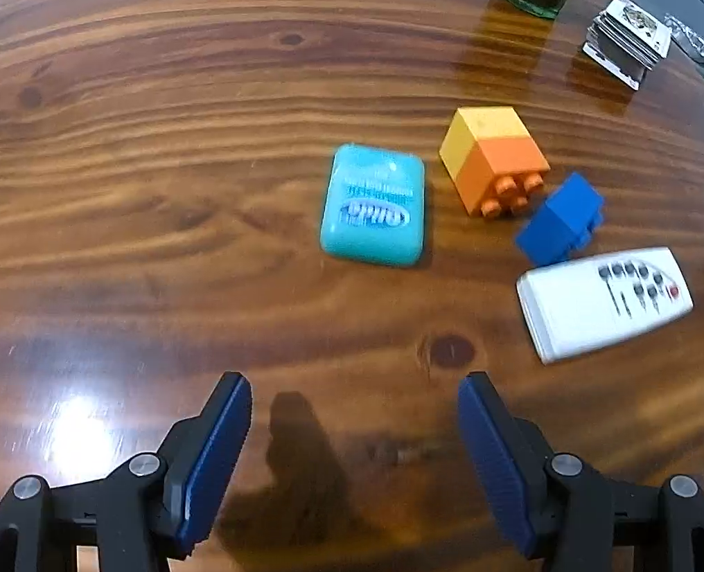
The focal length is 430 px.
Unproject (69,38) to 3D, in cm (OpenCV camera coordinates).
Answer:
(-20.6, -17.8, 21.9)

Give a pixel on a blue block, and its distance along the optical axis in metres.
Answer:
[561, 219], 0.156 metres

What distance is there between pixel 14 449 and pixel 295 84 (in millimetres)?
222

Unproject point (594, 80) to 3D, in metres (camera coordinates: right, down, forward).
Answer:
(0.191, -0.159, 0.265)

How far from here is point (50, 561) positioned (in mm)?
48

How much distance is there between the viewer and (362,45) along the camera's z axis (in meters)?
0.235

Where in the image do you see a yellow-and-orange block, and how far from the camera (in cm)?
[494,159], 16.3 cm

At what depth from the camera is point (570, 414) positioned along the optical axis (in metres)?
0.154

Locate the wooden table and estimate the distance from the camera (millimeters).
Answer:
(82, 156), 177 millimeters

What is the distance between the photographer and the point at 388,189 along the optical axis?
16.6 cm

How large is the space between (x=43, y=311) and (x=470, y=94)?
0.249 metres

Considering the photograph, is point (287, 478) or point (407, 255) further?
point (407, 255)

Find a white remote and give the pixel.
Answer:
(605, 302)

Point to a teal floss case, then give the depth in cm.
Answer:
[374,206], 16.2 cm

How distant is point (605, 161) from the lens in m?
0.223

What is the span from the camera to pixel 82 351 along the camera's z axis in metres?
0.140

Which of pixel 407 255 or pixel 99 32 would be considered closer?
pixel 407 255

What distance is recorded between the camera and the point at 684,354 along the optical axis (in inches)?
6.80

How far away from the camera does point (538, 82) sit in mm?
246

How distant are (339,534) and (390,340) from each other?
74mm

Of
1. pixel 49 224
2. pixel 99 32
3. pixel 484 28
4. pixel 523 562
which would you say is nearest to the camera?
pixel 523 562

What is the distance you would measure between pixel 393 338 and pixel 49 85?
0.840 feet
